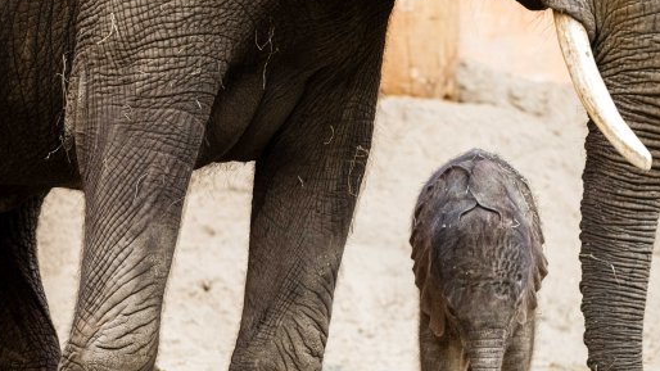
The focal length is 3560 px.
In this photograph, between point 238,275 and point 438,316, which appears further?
point 238,275

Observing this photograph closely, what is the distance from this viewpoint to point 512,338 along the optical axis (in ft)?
45.5

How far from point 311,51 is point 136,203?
1.30m

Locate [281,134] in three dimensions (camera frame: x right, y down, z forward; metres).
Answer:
(-0.20, -0.21, 14.52)

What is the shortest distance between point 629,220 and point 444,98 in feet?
58.3

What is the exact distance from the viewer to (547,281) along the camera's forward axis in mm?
26528

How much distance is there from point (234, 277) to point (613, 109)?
13.8m

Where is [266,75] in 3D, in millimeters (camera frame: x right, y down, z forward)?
(-246, -427, 13767)

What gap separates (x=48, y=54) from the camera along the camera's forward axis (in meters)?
13.9

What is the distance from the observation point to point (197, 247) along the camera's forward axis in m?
25.9

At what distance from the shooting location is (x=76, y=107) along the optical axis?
13158 millimetres

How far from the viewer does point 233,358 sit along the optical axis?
14.5 m

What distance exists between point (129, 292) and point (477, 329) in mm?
1363

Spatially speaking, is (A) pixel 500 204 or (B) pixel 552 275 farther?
(B) pixel 552 275

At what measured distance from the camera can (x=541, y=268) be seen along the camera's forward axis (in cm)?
1413

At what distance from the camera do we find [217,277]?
25.3 meters

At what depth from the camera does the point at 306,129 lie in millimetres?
14493

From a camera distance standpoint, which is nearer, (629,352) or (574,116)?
(629,352)

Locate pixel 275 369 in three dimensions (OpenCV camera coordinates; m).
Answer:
(-0.22, 0.74, 14.28)

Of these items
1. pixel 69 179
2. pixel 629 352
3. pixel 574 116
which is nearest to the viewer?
pixel 629 352

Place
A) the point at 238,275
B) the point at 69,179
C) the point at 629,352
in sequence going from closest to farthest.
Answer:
the point at 629,352, the point at 69,179, the point at 238,275

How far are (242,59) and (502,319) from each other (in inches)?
54.0

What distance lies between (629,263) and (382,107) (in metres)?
16.2
